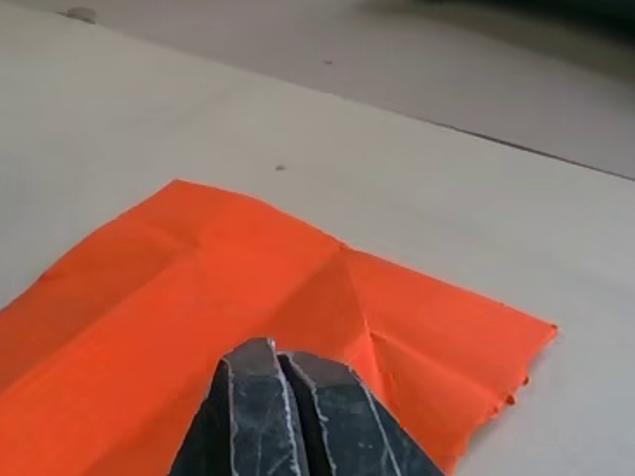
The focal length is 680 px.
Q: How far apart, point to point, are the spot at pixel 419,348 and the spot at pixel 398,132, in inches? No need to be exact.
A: roughly 5 in
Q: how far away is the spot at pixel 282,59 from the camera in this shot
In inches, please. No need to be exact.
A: roughly 13 in
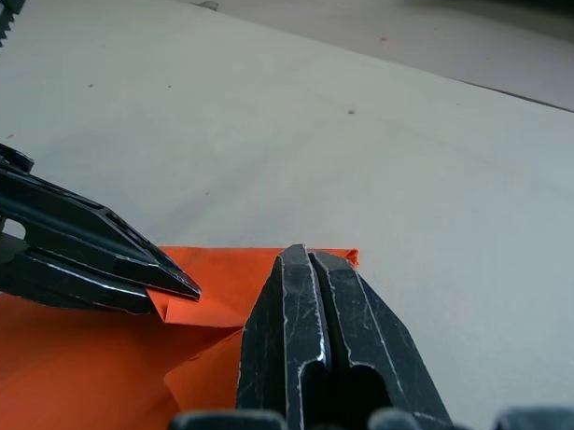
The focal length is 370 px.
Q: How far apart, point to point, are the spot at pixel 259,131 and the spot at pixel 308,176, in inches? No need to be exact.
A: roughly 2 in
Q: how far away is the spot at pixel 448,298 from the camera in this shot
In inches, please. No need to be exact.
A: roughly 5 in
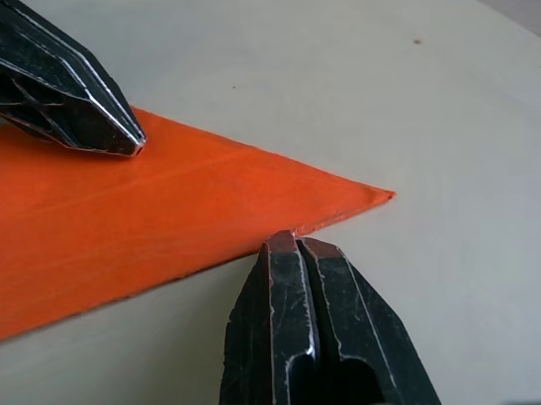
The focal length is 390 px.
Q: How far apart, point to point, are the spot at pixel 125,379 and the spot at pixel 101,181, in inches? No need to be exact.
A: roughly 2 in
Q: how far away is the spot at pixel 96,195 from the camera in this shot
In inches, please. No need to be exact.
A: roughly 4 in
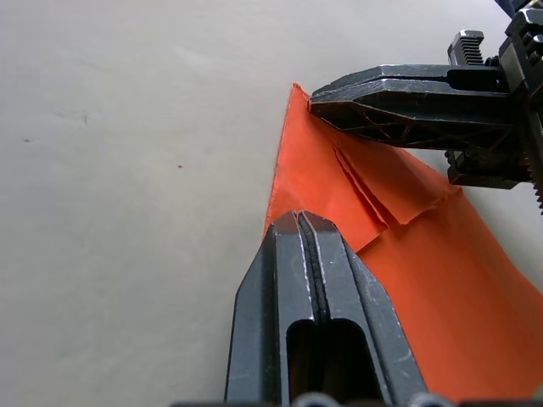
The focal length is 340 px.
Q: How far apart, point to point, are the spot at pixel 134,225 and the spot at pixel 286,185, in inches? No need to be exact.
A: roughly 2 in
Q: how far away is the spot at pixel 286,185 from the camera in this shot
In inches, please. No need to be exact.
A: roughly 5 in
